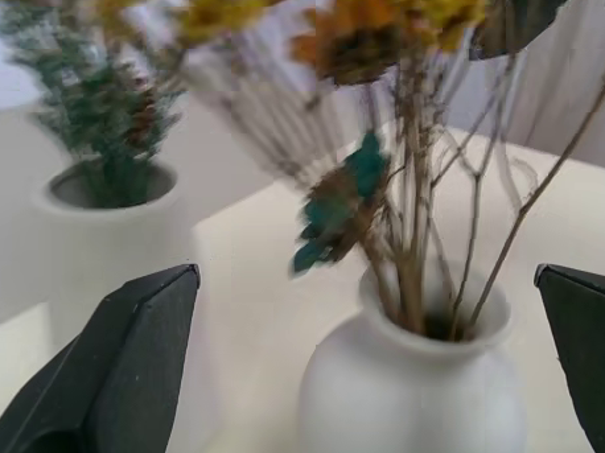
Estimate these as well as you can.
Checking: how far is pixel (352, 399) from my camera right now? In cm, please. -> 16.0 cm
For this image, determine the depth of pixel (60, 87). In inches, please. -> 7.3 in
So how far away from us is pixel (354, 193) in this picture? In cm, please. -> 15.0 cm
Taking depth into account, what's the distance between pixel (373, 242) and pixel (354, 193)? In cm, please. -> 1.8 cm
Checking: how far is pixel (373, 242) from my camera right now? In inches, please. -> 6.2 in
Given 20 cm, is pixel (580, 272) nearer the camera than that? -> yes
